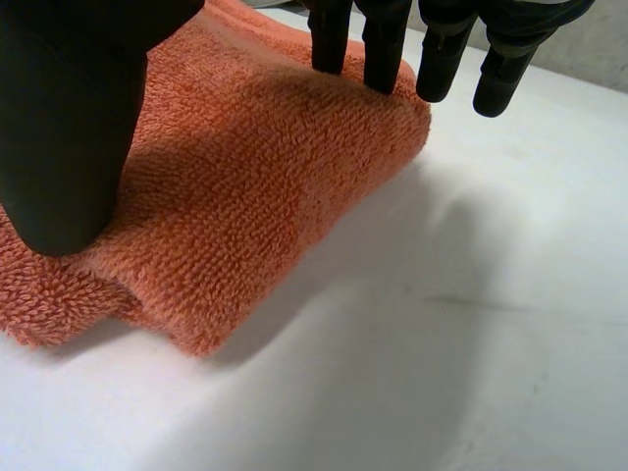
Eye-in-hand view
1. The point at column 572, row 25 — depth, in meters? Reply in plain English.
The estimated depth of the point at column 572, row 25 from the camera is 0.484 meters.
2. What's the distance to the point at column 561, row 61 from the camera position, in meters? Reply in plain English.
From where the picture was taken, the point at column 561, row 61 is about 0.505 meters away.
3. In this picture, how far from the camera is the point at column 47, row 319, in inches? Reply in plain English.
The point at column 47, row 319 lies at roughly 4.4 inches from the camera.
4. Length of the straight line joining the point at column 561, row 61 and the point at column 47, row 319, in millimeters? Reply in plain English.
Taking depth into account, the point at column 561, row 61 and the point at column 47, row 319 are 620 millimeters apart.
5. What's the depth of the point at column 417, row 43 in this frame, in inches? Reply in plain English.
From where the picture was taken, the point at column 417, row 43 is about 20.7 inches away.
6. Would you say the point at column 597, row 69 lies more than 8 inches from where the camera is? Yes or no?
Yes.
